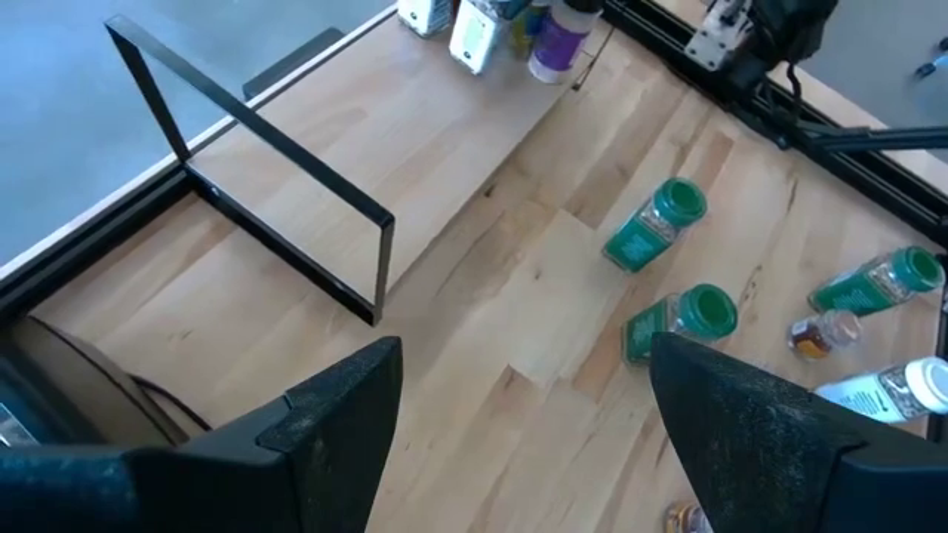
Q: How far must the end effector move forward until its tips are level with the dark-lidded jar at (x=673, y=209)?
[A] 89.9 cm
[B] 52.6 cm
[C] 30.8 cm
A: [C]
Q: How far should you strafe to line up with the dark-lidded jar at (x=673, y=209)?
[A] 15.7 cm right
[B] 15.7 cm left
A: [A]
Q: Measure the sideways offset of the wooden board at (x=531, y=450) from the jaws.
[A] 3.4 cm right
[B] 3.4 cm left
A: [A]
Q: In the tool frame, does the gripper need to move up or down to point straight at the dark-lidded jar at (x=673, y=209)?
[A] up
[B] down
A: [B]
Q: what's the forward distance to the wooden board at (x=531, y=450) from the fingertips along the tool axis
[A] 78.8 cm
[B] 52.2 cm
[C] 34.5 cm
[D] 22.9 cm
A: [D]
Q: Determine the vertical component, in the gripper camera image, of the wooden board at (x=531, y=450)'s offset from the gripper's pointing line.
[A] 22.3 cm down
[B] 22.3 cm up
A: [A]
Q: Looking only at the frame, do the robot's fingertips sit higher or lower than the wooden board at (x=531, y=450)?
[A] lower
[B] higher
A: [B]
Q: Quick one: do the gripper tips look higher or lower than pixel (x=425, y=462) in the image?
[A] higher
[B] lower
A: [A]
